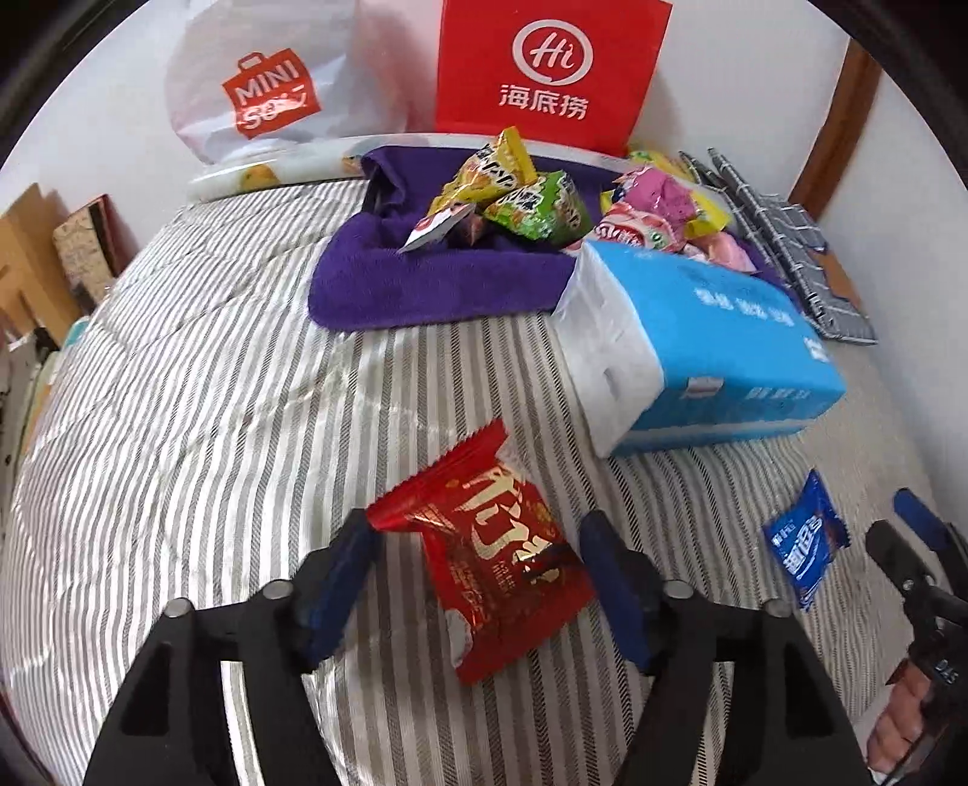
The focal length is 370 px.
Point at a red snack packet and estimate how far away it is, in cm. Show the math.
Location: (509, 580)
Edges: (432, 581), (550, 514)
Apparent span = sqrt((550 - 432)^2 + (581 - 514)^2) = 136 px
Real span ≈ 4.0 cm
Depth = focal length * real span / apparent span = 370 * 4.0 / 136 = 10.9 cm
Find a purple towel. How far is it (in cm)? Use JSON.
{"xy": [368, 285], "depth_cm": 15.8}
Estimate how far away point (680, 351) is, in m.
0.112
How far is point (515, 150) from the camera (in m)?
0.217
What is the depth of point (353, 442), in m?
0.143
